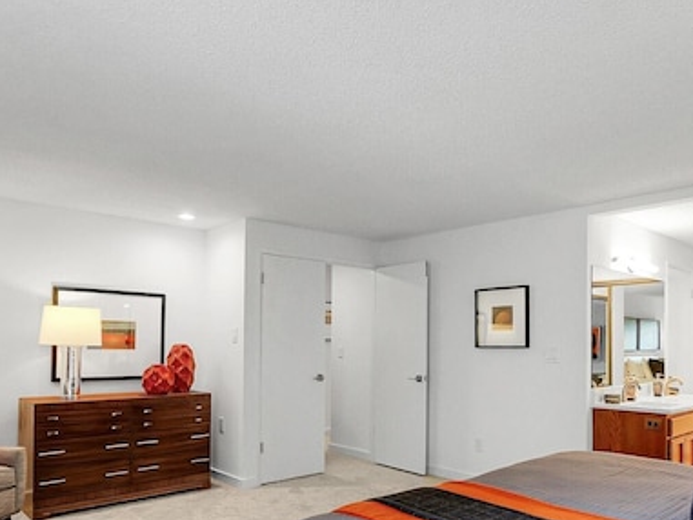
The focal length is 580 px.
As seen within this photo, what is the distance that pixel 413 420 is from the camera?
17.6ft

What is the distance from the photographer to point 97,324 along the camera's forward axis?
4.31m

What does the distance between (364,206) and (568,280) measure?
65.9 inches

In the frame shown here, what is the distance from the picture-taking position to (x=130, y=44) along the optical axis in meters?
2.14

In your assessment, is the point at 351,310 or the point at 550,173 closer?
the point at 550,173

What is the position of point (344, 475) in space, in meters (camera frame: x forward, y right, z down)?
(5.16, -0.02, 2.00)

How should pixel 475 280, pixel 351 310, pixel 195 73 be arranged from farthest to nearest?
pixel 351 310, pixel 475 280, pixel 195 73

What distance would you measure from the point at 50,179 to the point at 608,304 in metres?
4.27

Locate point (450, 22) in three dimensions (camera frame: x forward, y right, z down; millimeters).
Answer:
(1966, 343, -774)

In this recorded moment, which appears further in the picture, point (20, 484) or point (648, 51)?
point (20, 484)

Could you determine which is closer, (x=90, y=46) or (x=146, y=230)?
(x=90, y=46)

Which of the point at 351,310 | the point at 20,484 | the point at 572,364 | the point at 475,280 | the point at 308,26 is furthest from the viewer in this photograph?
the point at 351,310

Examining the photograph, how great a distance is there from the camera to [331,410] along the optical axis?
21.5 ft

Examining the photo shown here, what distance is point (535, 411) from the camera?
4.50 meters

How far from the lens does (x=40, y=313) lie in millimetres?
4507

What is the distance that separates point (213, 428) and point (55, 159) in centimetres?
273

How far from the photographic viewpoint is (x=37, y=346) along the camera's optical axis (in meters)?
4.47

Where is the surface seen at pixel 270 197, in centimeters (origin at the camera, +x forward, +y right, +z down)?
(425, -55, -44)

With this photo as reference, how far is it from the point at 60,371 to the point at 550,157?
3.88 m

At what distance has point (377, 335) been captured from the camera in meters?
5.86

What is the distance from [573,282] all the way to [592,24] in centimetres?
277

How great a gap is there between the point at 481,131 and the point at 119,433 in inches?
130

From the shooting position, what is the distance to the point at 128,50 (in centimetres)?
218
